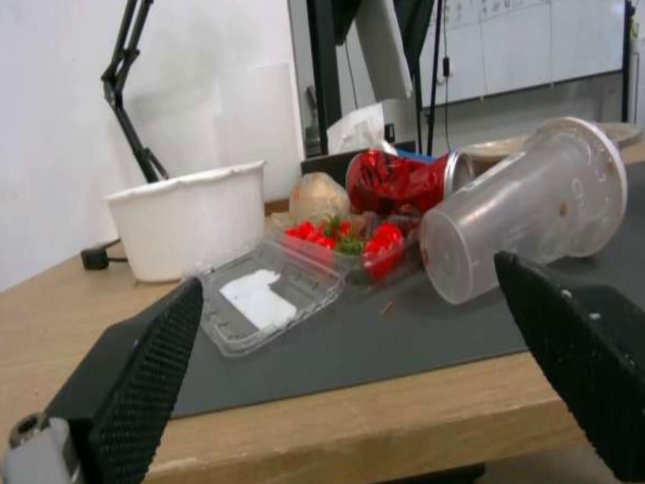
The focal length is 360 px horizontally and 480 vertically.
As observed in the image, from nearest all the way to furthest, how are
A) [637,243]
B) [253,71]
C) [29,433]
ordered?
1. [29,433]
2. [637,243]
3. [253,71]

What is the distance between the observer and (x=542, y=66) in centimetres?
250.5

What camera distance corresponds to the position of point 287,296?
321mm

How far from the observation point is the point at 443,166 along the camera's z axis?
336 millimetres

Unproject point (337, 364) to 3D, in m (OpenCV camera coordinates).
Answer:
(0.010, 0.059, 0.228)

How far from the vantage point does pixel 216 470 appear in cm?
17.2

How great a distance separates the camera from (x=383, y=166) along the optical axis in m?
0.411

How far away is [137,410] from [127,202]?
0.390 meters

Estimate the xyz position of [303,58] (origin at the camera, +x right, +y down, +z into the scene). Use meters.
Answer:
(-0.134, -1.014, 2.634)

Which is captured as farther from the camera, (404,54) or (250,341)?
(404,54)

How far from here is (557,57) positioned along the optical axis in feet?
8.193

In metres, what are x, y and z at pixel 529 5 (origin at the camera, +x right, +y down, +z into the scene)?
(1.405, -1.205, 2.427)

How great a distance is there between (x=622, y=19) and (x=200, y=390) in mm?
3330

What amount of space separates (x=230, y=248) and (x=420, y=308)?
0.268 m

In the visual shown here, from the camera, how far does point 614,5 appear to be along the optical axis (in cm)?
244.7

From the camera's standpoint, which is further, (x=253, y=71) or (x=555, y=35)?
(x=555, y=35)

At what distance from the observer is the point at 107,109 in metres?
0.774

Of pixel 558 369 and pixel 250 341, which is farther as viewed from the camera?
pixel 250 341

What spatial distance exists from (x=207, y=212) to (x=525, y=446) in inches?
14.29

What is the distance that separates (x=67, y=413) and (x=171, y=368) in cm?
2.9

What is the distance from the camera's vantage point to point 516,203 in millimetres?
254

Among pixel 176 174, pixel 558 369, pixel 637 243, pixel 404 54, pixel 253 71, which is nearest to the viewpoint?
pixel 558 369

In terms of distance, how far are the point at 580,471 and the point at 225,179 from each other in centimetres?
123.6
